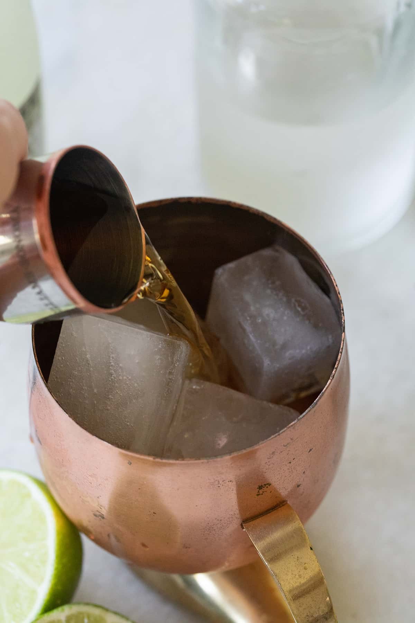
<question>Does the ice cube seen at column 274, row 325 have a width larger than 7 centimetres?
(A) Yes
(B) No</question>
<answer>(B) No</answer>
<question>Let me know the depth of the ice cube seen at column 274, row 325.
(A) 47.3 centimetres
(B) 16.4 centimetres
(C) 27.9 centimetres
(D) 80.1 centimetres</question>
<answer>(C) 27.9 centimetres</answer>
